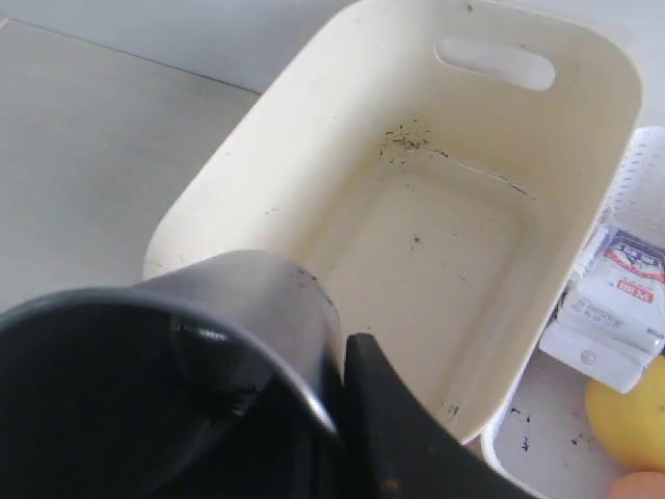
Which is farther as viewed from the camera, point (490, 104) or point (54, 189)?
point (54, 189)

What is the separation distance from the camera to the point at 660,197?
1.064ft

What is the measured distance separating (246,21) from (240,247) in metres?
0.208

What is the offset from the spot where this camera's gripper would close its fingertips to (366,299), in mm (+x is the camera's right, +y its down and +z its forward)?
(24, 17, 245)

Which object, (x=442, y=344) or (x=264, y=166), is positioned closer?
(x=264, y=166)

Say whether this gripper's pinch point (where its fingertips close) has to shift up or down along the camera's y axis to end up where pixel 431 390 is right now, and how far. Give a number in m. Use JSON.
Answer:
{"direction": "down", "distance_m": 0.069}

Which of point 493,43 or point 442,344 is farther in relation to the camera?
point 442,344

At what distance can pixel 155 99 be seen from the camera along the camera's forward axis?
520 millimetres

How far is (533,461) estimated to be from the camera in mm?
298

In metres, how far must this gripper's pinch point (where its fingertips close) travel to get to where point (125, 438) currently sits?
0.054

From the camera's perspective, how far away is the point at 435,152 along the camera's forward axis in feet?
1.360

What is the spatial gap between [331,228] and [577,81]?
193 millimetres

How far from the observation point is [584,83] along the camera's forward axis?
0.923 feet

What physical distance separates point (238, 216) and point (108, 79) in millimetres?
338

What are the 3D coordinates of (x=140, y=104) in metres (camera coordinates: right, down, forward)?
(-0.191, -0.126, 0.520)

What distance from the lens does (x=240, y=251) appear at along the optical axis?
12.49 inches

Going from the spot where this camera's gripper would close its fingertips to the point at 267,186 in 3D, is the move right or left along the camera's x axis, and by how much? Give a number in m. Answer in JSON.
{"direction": "left", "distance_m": 0.040}

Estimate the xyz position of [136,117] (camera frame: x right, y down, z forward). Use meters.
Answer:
(-0.192, -0.110, 0.511)

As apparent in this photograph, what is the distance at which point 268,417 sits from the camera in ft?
0.265

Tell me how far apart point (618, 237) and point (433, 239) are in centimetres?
12.1

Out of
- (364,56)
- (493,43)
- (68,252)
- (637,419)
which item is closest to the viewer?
(637,419)

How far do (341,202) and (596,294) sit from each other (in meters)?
0.201

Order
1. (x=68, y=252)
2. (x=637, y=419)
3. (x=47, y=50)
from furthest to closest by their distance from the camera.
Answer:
(x=47, y=50)
(x=68, y=252)
(x=637, y=419)

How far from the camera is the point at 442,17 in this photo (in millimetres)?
307

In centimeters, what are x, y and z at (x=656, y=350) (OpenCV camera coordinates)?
(15.0, 5.6, 23.8)

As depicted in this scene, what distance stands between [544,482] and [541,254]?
0.145m

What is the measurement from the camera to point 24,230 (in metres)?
0.465
